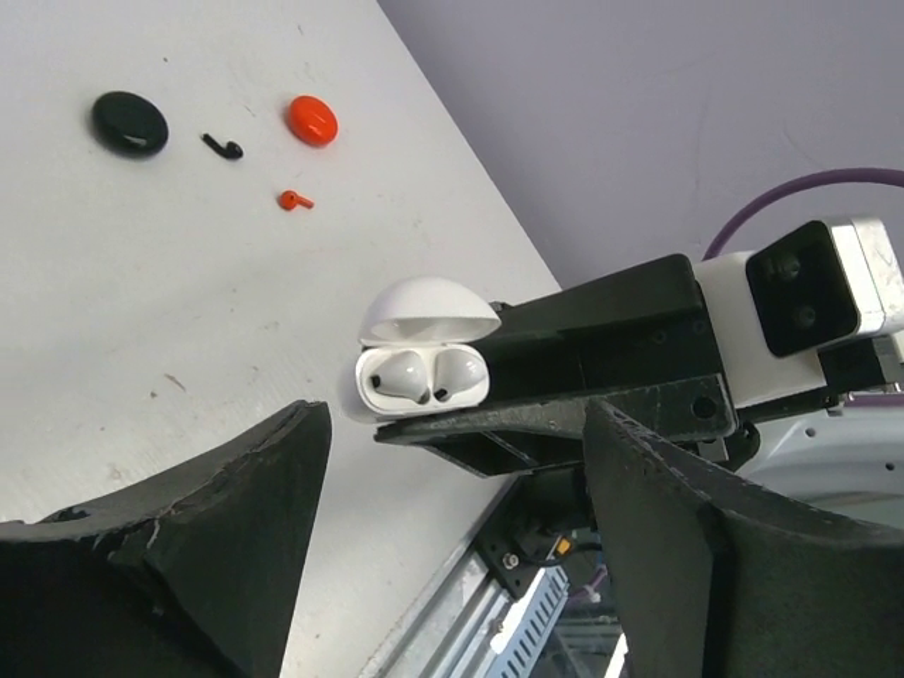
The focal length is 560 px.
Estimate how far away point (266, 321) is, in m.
0.425
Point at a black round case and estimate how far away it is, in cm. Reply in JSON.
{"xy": [130, 122], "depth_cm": 39.0}
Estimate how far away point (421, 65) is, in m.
0.748
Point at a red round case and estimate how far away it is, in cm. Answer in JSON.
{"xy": [311, 120], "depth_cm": 51.3}
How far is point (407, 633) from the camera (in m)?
0.409
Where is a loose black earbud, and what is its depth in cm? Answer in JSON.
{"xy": [222, 144], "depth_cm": 45.8}
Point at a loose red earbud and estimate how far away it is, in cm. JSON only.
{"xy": [294, 201], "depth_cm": 47.6}
